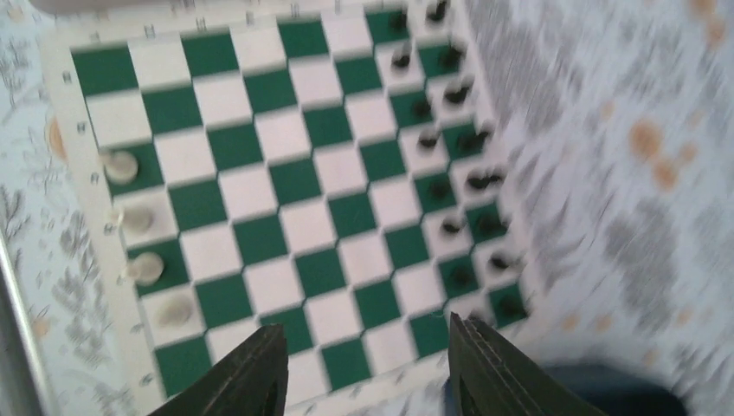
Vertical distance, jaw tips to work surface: 8 inches
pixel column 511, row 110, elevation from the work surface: 0 inches
